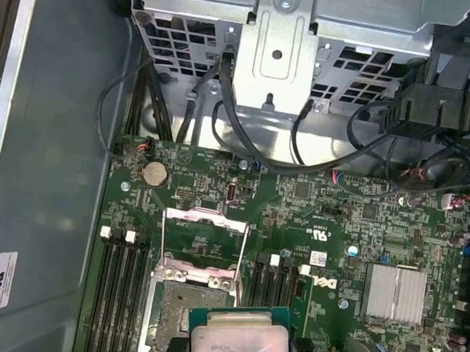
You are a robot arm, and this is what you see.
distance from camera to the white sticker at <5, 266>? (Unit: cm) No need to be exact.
18 cm.
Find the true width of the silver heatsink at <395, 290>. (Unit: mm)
45 mm.
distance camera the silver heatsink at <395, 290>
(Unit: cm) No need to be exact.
28 cm.
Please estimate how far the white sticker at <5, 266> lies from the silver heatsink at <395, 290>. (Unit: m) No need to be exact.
0.27 m.
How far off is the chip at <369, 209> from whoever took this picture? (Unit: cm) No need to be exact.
29 cm.
